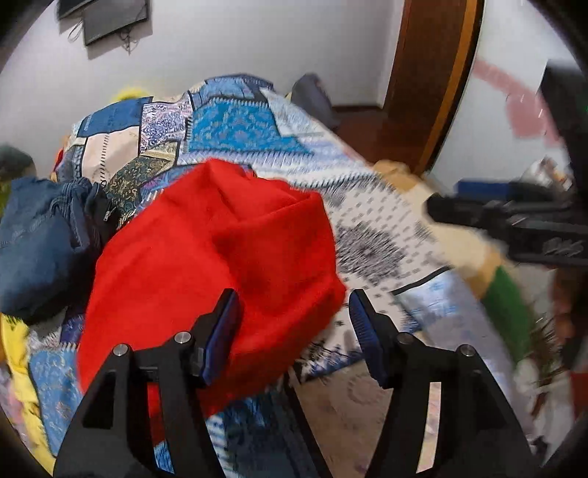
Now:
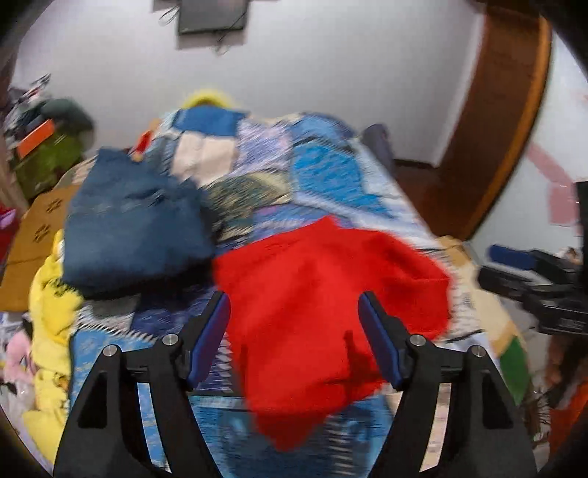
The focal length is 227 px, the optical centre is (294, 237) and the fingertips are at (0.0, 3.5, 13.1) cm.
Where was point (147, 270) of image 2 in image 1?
[47, 279]
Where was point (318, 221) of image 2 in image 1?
[185, 176]
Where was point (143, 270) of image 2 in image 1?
[45, 280]
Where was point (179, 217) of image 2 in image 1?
[71, 219]
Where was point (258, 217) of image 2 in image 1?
[145, 192]
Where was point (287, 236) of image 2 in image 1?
[153, 203]
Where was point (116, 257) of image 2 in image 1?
[25, 275]
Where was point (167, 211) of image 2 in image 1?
[61, 217]
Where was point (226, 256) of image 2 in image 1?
[109, 244]
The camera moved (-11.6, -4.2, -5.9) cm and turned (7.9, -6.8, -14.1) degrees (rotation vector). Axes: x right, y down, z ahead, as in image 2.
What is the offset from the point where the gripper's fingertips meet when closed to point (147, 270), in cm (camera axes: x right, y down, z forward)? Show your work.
Same point in image 1: (47, 279)
Lens distortion: too large to triangulate
Depth by eye ~ 24.2 cm
Right of the camera ~ -18.7 cm
Down from the camera ~ 4.2 cm
Offset = (right, down, depth) - fingertips = (-18.7, 4.2, 24.2) - (0.0, 3.5, 13.1) = (-18.7, 0.7, 11.1) cm
Between the fingers? no
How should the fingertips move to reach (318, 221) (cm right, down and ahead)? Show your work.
Same point in image 1: (185, 176)
Lens distortion: too large to triangulate
Depth by eye ~ 35.7 cm
Right of the camera = (x - centre x) * depth / focal length = (318 - 294) * 35.7 / 227 = 3.8 cm
Down from the camera = (y - centre y) * depth / focal length = (221 - 237) * 35.7 / 227 = -2.5 cm
Offset = (right, down, depth) - fingertips = (3.8, -2.5, 35.7) - (0.0, 3.5, 13.1) = (3.8, -6.0, 22.6) cm
Between the fingers? no
